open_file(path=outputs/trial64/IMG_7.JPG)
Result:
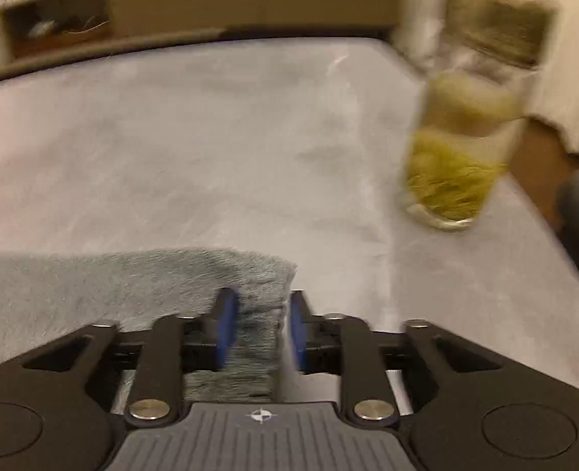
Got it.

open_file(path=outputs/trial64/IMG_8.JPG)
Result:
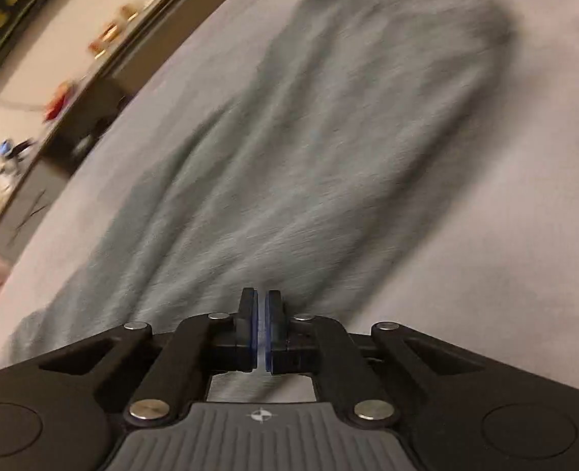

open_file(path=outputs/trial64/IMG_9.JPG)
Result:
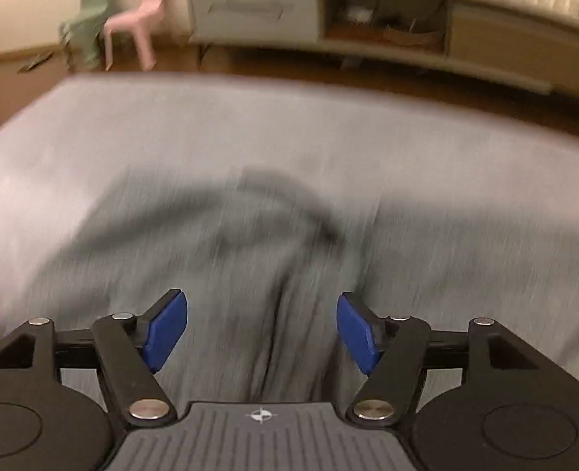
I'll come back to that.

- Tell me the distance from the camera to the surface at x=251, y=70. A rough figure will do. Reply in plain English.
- The depth of the surface at x=251, y=70 is 162 centimeters.
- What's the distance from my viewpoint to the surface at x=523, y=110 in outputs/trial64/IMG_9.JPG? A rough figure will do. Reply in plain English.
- In camera coordinates, the surface at x=523, y=110 in outputs/trial64/IMG_9.JPG has a depth of 128 centimeters.
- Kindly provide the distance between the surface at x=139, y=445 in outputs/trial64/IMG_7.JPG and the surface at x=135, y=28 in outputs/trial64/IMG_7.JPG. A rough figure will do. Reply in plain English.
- The distance separating the surface at x=139, y=445 in outputs/trial64/IMG_7.JPG and the surface at x=135, y=28 in outputs/trial64/IMG_7.JPG is roughly 193 centimeters.
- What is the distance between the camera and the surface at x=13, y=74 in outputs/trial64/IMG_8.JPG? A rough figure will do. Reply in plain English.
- From the lens, the surface at x=13, y=74 in outputs/trial64/IMG_8.JPG is about 139 centimeters away.
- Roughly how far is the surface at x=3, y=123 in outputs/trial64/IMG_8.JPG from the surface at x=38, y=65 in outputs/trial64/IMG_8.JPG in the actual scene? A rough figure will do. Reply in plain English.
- The actual distance between the surface at x=3, y=123 in outputs/trial64/IMG_8.JPG and the surface at x=38, y=65 in outputs/trial64/IMG_8.JPG is close to 36 centimeters.
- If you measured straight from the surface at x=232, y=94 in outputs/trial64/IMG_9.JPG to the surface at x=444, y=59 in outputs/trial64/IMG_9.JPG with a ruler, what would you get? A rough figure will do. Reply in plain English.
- As the crow flies, the surface at x=232, y=94 in outputs/trial64/IMG_9.JPG to the surface at x=444, y=59 in outputs/trial64/IMG_9.JPG is 107 centimeters.
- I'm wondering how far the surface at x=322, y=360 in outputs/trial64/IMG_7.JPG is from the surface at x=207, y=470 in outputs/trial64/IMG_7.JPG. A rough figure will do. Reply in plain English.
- In the real scene, the surface at x=207, y=470 in outputs/trial64/IMG_7.JPG and the surface at x=322, y=360 in outputs/trial64/IMG_7.JPG are separated by 5 centimeters, point to point.
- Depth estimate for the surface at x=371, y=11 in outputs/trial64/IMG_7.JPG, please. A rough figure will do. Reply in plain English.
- The depth of the surface at x=371, y=11 in outputs/trial64/IMG_7.JPG is 170 centimeters.
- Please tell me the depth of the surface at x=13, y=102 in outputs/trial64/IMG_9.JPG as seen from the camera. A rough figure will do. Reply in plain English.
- Seen from the camera, the surface at x=13, y=102 in outputs/trial64/IMG_9.JPG lies at a depth of 180 centimeters.
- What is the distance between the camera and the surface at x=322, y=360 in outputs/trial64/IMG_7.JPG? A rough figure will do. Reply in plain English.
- The surface at x=322, y=360 in outputs/trial64/IMG_7.JPG has a depth from the camera of 9 centimeters.
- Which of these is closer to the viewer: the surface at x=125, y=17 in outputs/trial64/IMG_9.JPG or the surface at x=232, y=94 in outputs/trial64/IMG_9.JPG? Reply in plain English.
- Weighing the surface at x=125, y=17 in outputs/trial64/IMG_9.JPG against the surface at x=232, y=94 in outputs/trial64/IMG_9.JPG for camera distance, the nearer is the surface at x=232, y=94 in outputs/trial64/IMG_9.JPG.
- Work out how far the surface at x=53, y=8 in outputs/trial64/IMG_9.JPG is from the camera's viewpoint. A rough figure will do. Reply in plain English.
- The z-distance from the camera to the surface at x=53, y=8 in outputs/trial64/IMG_9.JPG is 202 centimeters.
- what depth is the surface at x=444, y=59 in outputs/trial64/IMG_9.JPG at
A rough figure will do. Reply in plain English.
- The estimated depth of the surface at x=444, y=59 in outputs/trial64/IMG_9.JPG from the camera is 124 centimeters.
